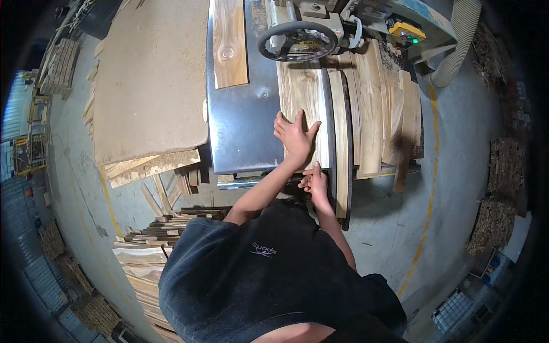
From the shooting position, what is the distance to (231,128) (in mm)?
574

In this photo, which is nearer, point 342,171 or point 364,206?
point 342,171

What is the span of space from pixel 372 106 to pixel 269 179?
44.0 centimetres

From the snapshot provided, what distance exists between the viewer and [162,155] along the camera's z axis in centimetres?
62.5

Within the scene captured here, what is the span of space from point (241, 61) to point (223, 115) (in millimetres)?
203

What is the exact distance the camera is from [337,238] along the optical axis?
1.483 ft

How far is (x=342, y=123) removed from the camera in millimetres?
514

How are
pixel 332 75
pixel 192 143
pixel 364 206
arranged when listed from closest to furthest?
pixel 332 75
pixel 192 143
pixel 364 206

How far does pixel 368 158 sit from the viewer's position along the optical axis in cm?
54.8

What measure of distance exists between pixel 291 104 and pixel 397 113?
39.0 centimetres

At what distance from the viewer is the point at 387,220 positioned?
1.53 metres

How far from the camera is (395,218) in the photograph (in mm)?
1529

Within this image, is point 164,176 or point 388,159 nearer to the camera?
point 388,159

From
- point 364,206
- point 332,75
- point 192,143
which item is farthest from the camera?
point 364,206

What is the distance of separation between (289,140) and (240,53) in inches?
13.99

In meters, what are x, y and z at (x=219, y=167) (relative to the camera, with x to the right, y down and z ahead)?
(-0.180, -0.015, 0.604)

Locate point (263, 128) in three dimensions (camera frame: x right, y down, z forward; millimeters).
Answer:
(-24, -145, 567)

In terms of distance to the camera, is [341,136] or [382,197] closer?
[341,136]

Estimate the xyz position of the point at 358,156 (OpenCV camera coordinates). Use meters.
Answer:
(0.304, -0.054, 0.558)

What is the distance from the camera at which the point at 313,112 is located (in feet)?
1.80

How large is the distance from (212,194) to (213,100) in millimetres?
1109

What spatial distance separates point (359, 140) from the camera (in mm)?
547

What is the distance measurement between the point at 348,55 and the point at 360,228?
153.8 cm
